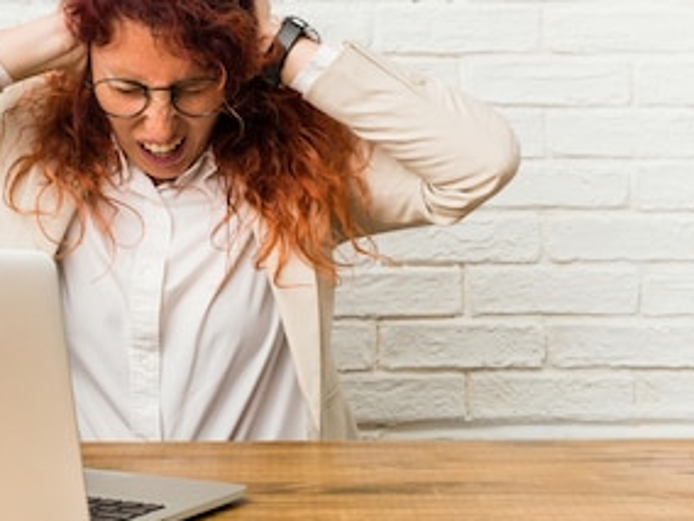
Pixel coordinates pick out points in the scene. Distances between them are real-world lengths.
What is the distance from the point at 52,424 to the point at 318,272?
0.91 meters

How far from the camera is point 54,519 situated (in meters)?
1.46

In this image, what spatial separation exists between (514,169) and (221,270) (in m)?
0.41

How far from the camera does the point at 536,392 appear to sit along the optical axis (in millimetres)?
2878

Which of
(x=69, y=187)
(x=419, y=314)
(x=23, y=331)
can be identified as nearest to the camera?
(x=23, y=331)

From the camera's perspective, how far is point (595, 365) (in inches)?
113

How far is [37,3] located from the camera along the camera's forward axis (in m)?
2.70

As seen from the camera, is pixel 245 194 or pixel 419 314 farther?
pixel 419 314

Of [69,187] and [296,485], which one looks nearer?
[296,485]

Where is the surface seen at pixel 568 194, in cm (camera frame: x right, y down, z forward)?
(34, -10, 281)

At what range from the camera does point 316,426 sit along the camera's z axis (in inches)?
91.2

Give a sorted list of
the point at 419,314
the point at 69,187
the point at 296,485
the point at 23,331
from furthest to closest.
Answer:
the point at 419,314 > the point at 69,187 > the point at 296,485 > the point at 23,331

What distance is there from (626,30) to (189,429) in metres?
0.95

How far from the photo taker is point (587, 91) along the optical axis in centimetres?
278

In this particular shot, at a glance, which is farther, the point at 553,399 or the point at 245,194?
the point at 553,399

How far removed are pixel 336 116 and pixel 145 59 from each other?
0.29m

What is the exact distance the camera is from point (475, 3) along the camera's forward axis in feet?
9.01

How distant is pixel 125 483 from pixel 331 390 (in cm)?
70

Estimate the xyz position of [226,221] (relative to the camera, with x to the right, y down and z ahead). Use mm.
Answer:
(-155, -50, 2321)

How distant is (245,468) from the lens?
5.92 ft

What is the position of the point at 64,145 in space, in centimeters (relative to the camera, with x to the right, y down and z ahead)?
(-37, -15, 234)

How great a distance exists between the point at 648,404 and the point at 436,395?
34cm

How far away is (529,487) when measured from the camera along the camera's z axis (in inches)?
67.9
